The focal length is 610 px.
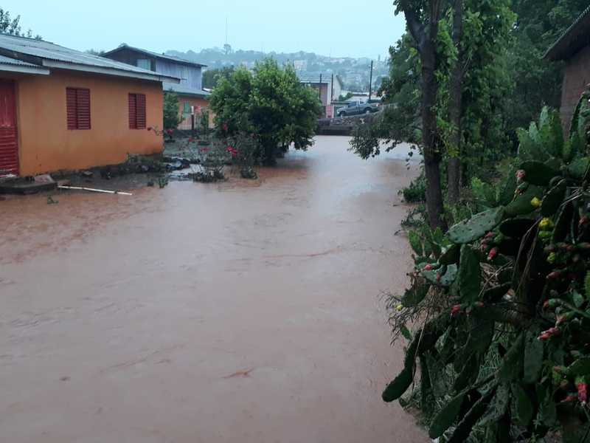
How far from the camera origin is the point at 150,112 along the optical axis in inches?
750

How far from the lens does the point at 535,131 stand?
9.57 feet

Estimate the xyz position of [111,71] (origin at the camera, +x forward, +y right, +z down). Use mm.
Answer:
(16016, -4792, -3905)

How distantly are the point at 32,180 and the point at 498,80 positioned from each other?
10.0 meters

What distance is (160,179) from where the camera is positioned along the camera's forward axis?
1588 centimetres

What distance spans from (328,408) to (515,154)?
11.0m

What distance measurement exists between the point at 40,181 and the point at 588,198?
43.2ft

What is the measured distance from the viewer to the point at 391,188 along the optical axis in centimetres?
1686

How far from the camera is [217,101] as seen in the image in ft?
68.3

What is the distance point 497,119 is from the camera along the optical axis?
11.8 metres

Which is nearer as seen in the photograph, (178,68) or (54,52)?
(54,52)

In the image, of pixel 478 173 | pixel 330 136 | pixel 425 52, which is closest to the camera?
pixel 425 52

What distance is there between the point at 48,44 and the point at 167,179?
21.4 ft

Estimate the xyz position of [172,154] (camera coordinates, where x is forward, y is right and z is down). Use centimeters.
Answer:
(2159, -430, -235)

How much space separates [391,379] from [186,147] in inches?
764

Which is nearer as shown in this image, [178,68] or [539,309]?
[539,309]

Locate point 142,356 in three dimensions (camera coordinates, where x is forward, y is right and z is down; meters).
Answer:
(5.43, -1.35, 1.20)

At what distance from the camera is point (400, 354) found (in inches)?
221

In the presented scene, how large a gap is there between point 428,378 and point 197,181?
44.7 feet

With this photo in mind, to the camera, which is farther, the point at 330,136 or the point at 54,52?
the point at 330,136

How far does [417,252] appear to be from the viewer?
3205mm

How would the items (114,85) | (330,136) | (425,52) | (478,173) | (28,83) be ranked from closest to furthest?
(425,52) < (478,173) < (28,83) < (114,85) < (330,136)

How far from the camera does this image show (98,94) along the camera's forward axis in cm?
1631
